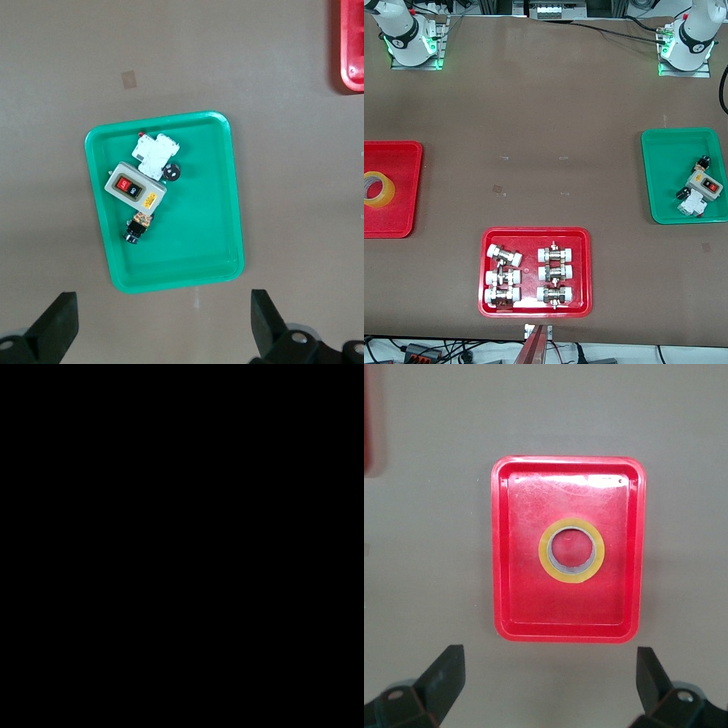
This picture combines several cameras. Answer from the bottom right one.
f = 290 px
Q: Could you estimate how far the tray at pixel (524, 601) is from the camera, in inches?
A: about 22.1 in
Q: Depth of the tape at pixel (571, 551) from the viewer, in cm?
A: about 54.7 cm
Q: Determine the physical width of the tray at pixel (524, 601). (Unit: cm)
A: about 26.5 cm
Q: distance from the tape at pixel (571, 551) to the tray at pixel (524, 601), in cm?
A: about 13.2 cm
